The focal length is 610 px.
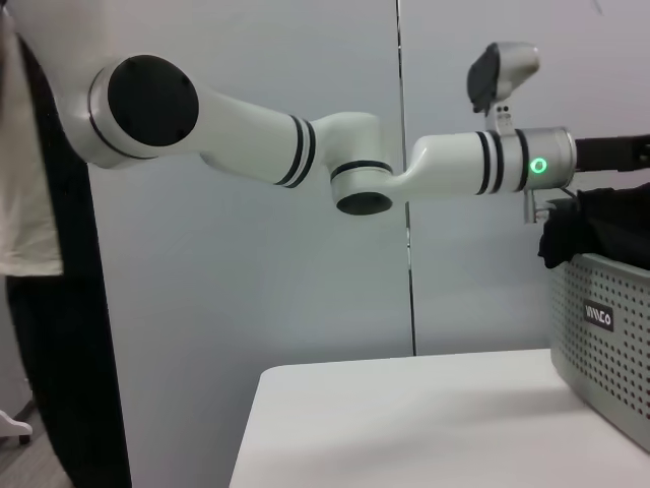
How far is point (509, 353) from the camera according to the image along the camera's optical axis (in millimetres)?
792

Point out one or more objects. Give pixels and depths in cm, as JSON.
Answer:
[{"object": "towel", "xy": [598, 225], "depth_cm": 55.6}]

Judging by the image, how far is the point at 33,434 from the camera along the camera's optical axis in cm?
242.8

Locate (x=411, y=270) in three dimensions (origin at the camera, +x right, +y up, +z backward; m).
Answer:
(0.108, -0.033, -0.826)

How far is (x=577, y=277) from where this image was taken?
1.982 ft

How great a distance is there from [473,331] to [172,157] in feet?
1.518

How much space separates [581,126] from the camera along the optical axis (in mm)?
784

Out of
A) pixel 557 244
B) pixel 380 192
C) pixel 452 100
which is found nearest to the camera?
pixel 380 192

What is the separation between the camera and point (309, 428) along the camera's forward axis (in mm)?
626

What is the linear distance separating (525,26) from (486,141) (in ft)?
1.074

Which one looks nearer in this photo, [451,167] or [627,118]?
[451,167]

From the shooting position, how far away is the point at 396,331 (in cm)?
84.0

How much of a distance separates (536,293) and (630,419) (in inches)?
12.05

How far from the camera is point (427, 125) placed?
2.580ft

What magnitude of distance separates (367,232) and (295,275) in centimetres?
11.2

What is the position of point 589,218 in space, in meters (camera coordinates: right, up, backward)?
(0.238, 0.026, -0.573)

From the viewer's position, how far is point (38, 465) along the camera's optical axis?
2189mm

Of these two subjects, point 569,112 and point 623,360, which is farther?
point 569,112
